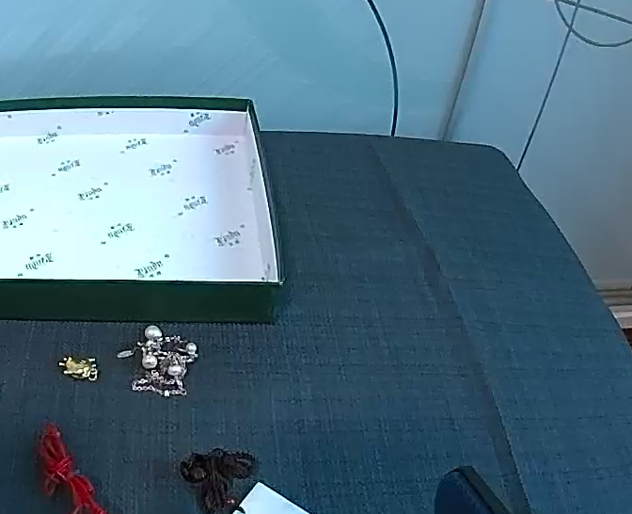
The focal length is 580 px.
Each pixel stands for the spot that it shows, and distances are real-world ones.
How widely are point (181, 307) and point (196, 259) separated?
0.056m

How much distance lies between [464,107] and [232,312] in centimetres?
38.6

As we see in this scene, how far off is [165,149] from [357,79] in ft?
0.663

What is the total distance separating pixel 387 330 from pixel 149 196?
0.637 ft

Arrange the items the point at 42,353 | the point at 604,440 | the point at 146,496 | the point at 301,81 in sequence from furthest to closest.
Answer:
1. the point at 301,81
2. the point at 604,440
3. the point at 42,353
4. the point at 146,496

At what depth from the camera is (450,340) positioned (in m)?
0.363

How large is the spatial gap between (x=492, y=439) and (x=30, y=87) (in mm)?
459

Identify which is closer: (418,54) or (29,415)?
(29,415)

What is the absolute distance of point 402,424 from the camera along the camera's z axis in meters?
0.309

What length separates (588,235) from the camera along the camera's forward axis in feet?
2.732

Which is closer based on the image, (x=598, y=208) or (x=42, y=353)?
(x=42, y=353)

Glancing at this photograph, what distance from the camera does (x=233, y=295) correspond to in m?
0.319

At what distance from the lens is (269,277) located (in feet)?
1.158

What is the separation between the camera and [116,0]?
1.405 feet

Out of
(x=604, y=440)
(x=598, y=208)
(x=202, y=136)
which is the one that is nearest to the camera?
(x=604, y=440)

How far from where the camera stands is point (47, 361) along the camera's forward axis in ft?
0.954

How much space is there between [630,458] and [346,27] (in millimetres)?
413

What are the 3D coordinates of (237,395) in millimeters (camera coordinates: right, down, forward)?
(-41, 74, 302)

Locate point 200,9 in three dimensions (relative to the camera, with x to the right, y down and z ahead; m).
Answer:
(-0.089, -0.211, 0.454)

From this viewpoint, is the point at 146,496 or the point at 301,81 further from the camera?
the point at 301,81

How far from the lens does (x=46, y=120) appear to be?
43.6 cm

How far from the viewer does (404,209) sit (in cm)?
45.5

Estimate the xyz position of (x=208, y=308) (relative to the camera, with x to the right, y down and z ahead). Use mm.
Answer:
(-61, 29, 323)
